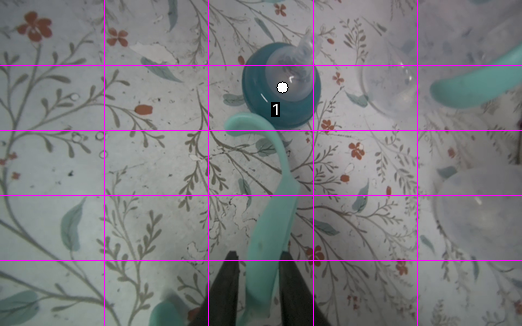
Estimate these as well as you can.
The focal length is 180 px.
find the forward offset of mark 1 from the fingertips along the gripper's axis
79 mm or so.
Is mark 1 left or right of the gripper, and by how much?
Roughly 16 mm right.
